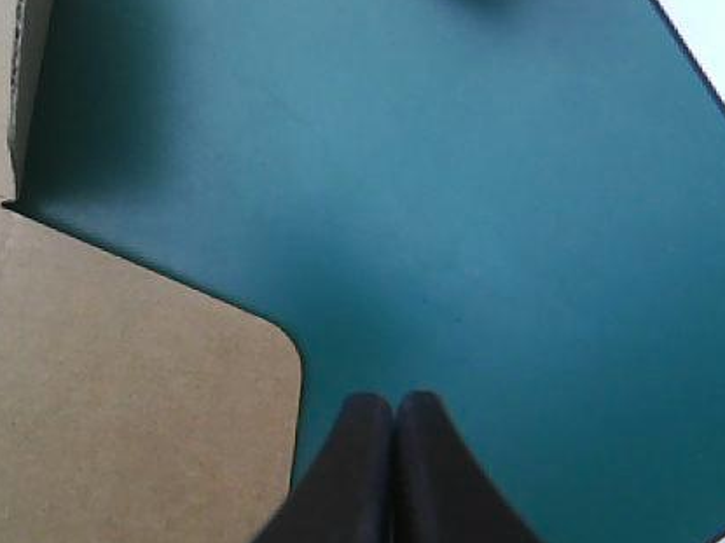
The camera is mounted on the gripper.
Distance (the point at (x=718, y=159), the rounded brown panel at pixel (x=32, y=460))	241 millimetres
lens-to-rounded brown panel at pixel (x=32, y=460) distance	273 millimetres
measured distance the point at (x=689, y=210) to the point at (x=42, y=121)	214 millimetres
the point at (x=718, y=159) camera range	287 millimetres
the point at (x=491, y=185) / the point at (x=652, y=381) distance	83 millimetres
depth at the point at (x=635, y=269)	285 millimetres
the point at (x=126, y=288) z distance from camera	275 millimetres
